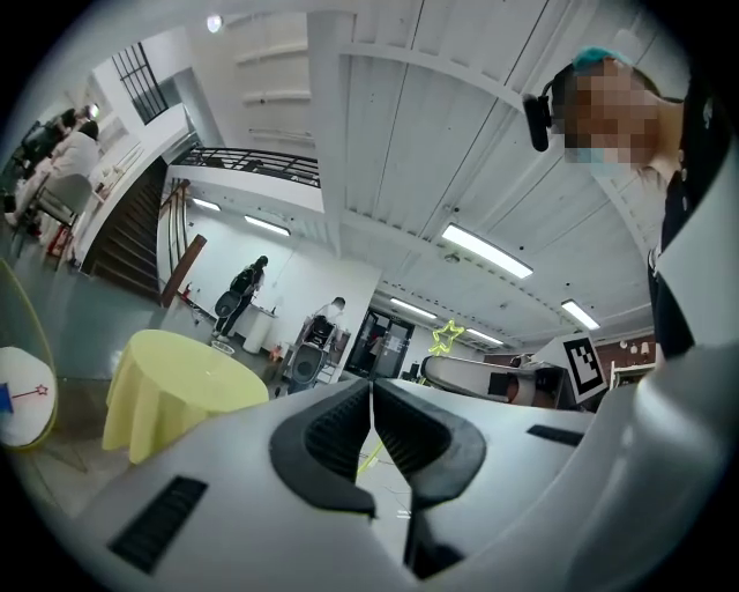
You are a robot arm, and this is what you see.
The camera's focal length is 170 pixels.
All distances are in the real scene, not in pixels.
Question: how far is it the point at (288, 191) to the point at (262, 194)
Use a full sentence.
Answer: distance from the point at (288, 191) to the point at (262, 194) is roughly 442 millimeters

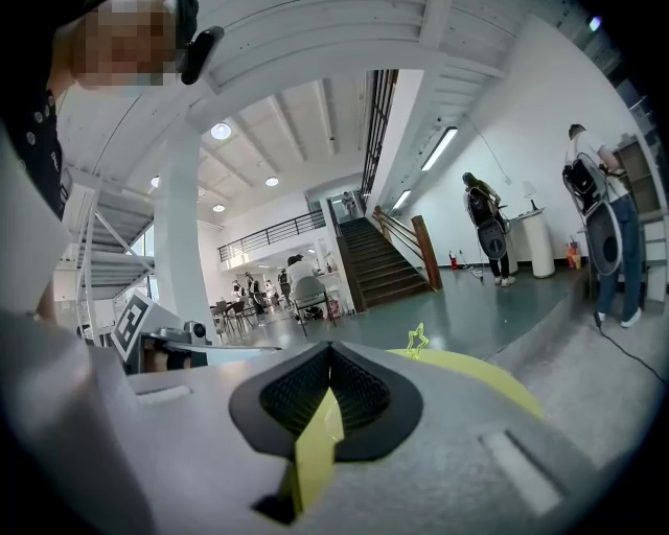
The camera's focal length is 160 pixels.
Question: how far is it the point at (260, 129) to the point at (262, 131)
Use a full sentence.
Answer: distance from the point at (260, 129) to the point at (262, 131) is roughly 138 millimeters

